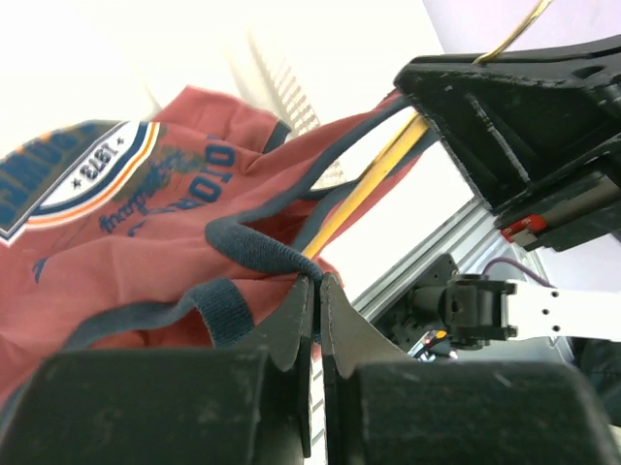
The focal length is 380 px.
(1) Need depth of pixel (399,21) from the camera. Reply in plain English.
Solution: In this image, the depth of pixel (399,21) is roughly 54.5 centimeters.
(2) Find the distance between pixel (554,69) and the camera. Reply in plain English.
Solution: The depth of pixel (554,69) is 13.7 centimeters.
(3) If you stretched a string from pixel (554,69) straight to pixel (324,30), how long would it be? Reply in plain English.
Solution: Measured in 3D, the distance from pixel (554,69) to pixel (324,30) is 45.4 centimeters.
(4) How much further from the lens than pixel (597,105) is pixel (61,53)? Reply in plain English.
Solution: Subtracting the depth of pixel (597,105) from that of pixel (61,53) gives 23.4 centimeters.
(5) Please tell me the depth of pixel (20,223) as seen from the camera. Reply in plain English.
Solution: Pixel (20,223) has a depth from the camera of 29.1 centimeters.
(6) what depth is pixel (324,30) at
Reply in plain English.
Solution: From the lens, pixel (324,30) is about 52.5 centimeters away.
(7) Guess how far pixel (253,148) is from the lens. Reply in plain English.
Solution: The scene depth at pixel (253,148) is 40.3 centimeters.
